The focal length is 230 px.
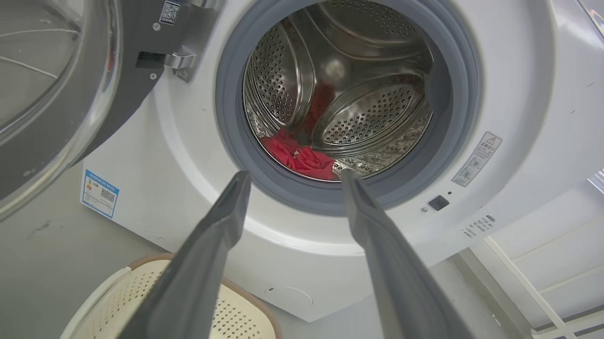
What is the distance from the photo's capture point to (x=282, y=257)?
454 millimetres

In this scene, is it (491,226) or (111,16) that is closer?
(111,16)

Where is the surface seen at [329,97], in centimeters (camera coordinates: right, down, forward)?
(8.4, -19.5, 68.0)

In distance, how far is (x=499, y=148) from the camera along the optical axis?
300mm

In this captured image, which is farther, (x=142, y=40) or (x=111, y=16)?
(x=142, y=40)

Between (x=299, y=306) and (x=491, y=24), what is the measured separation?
61.6 cm

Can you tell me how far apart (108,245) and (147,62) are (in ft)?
1.411

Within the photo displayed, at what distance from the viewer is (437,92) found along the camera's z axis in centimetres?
32.3

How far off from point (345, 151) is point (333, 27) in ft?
1.161

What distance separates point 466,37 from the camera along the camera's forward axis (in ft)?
0.801

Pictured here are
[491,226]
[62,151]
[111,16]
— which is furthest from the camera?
[491,226]

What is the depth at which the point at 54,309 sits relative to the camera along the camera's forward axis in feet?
1.196

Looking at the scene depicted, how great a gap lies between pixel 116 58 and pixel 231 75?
0.583 feet

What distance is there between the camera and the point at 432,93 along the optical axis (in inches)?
13.16

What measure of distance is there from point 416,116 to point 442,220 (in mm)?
371

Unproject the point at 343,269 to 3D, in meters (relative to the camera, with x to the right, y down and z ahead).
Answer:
(0.083, 0.202, 0.448)

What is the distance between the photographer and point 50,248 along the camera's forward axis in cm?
41.5

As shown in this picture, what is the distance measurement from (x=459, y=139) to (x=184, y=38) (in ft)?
1.209

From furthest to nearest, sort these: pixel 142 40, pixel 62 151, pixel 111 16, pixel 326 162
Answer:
pixel 326 162
pixel 142 40
pixel 62 151
pixel 111 16

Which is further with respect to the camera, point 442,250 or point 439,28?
point 442,250

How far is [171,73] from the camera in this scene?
31.0 cm

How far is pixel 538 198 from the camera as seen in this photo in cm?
31.0

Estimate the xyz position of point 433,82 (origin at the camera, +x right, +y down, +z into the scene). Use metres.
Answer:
(0.186, -0.115, 0.322)
